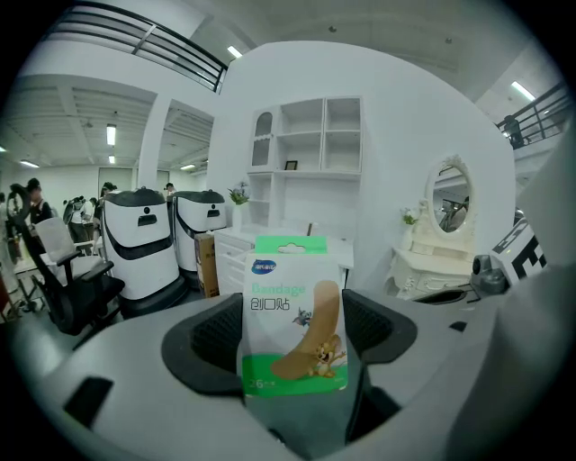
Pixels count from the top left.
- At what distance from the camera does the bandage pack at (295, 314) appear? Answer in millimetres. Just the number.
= 92
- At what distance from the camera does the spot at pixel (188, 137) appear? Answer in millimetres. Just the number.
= 2259
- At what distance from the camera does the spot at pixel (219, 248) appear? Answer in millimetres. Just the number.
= 999
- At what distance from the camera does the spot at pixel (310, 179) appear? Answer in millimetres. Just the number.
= 1240
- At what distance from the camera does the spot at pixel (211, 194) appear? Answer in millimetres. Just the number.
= 1329
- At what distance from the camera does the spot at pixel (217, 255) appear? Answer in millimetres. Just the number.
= 1021
